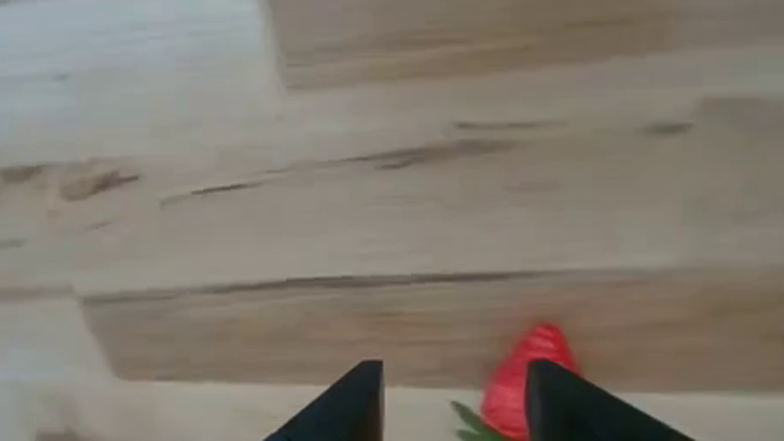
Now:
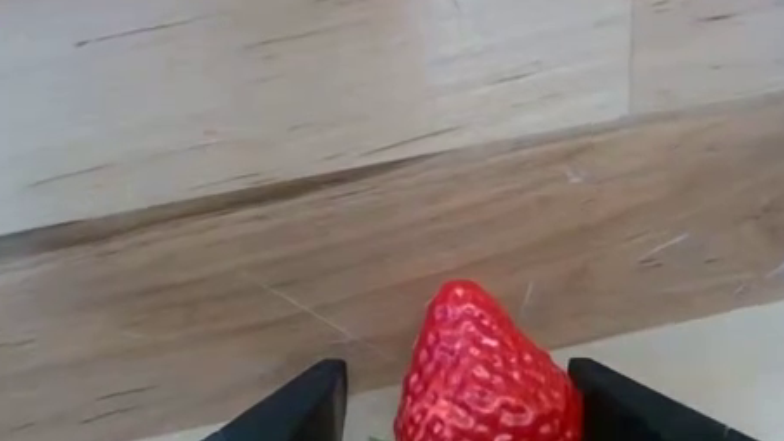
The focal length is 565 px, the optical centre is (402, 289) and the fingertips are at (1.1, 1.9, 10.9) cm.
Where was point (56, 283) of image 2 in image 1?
[341, 303]
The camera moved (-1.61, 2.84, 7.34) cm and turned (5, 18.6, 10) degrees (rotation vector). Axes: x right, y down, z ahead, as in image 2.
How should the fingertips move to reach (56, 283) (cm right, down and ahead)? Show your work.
In image 1: (341, 303)
Lens distortion: small
Corrected for the turn = (341, 303) rotated by (-5, -18.6, -10) degrees = (150, 385)
Shift in y = 385 − 283 = 102 px
Pixels from centre = 385 − 289 = 96 px
Depth = (focal length × move down − pixels from centre × move ahead) ÷ shift = (565 × 2.84 − 96 × 7.34) ÷ 102 = (1604.6 − 704.64) ÷ 102 = 899.96 ÷ 102 = 8.8 cm
Right of the camera = (x − centre x) × depth ÷ focal length = (56 − 402) × 8.8 ÷ 565 = -5.4 cm
Down from the camera = (y − centre y) × depth ÷ focal length = (283 − 289) × 8.8 ÷ 565 = -0.1 cm
From the fingertips = (right, down, depth) − fingertips = (-5.4, -0.1, 8.8) − (1.1, 1.9, 10.9) = (-6.5, -2.0, -2.1) cm
Between the fingers? no
